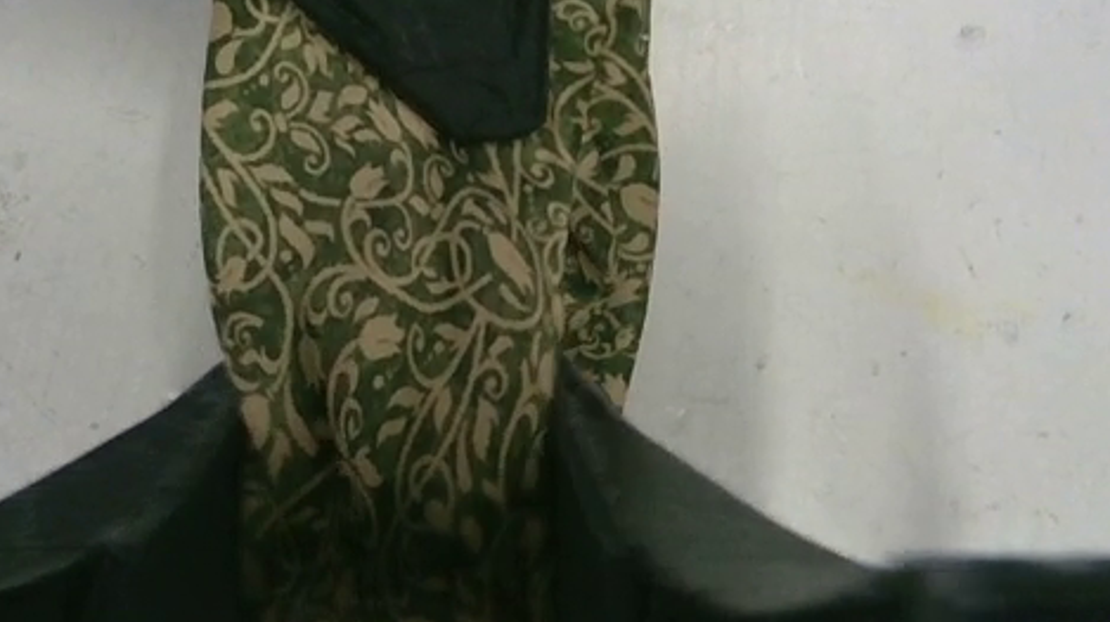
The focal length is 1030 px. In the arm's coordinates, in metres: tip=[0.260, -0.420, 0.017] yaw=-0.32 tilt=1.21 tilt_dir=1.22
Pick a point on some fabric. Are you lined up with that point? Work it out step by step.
Fabric: pixel (424, 266)
Where the gripper would land if it went straight down: (409, 360)
Error right in the picture ≈ 0.001 m
Error up in the picture ≈ 0.003 m
Picture right, in the arm's axes = (cos(yaw), sin(yaw)) = (cos(-0.32), sin(-0.32)) = (0.949, -0.315)
Picture up, in the arm's axes = (-sin(yaw), cos(yaw)) = (0.315, 0.949)
Move = error right × picture right + error up × picture up = 0.001 × (0.949, -0.315) + 0.003 × (0.315, 0.949) = (0.002, 0.003) m
Goal = tip + move = (0.260, -0.420) + (0.002, 0.003) = (0.262, -0.417) m
Distance to move = √(0.002² + 0.003²) = 0.004 m
Lined up (within 0.02 m)? 0.004 < 0.02, so yes
